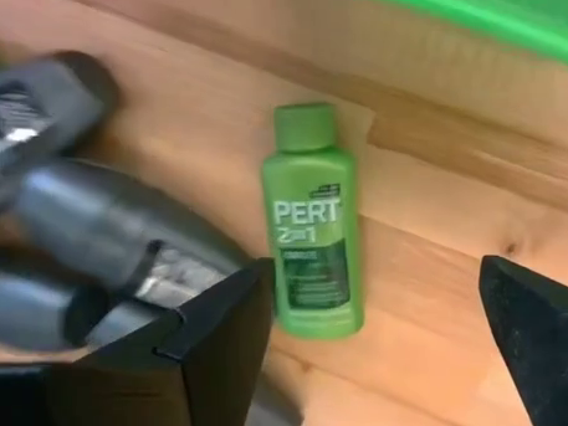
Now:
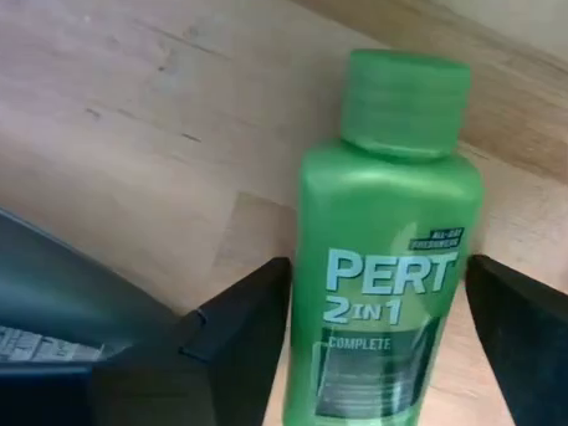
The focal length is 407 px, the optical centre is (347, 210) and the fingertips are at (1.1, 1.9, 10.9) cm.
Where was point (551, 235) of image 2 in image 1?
[480, 214]
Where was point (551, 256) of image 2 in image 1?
[482, 228]
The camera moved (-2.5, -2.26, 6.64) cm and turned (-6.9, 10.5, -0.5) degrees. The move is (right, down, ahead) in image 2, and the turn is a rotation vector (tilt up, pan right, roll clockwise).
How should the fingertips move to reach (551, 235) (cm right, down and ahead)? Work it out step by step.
In image 1: (480, 214)
Lens distortion: small
With the camera's turn undone = (480, 214) rotated by (6.9, -10.5, 0.5) degrees = (402, 166)
Parallax in x = 402 - 551 = -149 px
Pixels from centre = 402 - 347 = 55 px
Depth = (focal length * move right - pixels from centre * move ahead) / parallax = (407 * (-2.5) - 55 * 6.64) / (-149) = (-1017.5 - 365.2) / (-149) = -1382.7 / (-149) = 9.3 cm
Right of the camera = (x - centre x) * depth / focal length = (551 - 347) * 9.3 / 407 = 4.7 cm
Down from the camera = (y - centre y) * depth / focal length = (235 - 210) * 9.3 / 407 = 0.6 cm
Offset = (right, down, depth) - fingertips = (4.7, 0.6, 9.3) - (1.1, 1.9, 10.9) = (3.6, -1.3, -1.6) cm
If I closed now, would that point be between the fingertips? maybe
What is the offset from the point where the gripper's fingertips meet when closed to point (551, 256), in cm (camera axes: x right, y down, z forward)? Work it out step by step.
In image 1: (482, 228)
Lens distortion: small
With the camera's turn undone = (482, 228) rotated by (6.9, -10.5, 0.5) degrees = (403, 180)
Parallax in x = 403 - 551 = -148 px
Pixels from centre = 403 - 347 = 56 px
Depth = (focal length * move right - pixels from centre * move ahead) / parallax = (407 * (-2.5) - 56 * 6.64) / (-148) = (-1017.5 - 371.84) / (-148) = -1389.34 / (-148) = 9.4 cm
Right of the camera = (x - centre x) * depth / focal length = (551 - 347) * 9.4 / 407 = 4.7 cm
Down from the camera = (y - centre y) * depth / focal length = (256 - 210) * 9.4 / 407 = 1.1 cm
Offset = (right, down, depth) - fingertips = (4.7, 1.1, 9.4) - (1.1, 1.9, 10.9) = (3.6, -0.8, -1.5) cm
If I closed now, would that point be between the fingertips? maybe
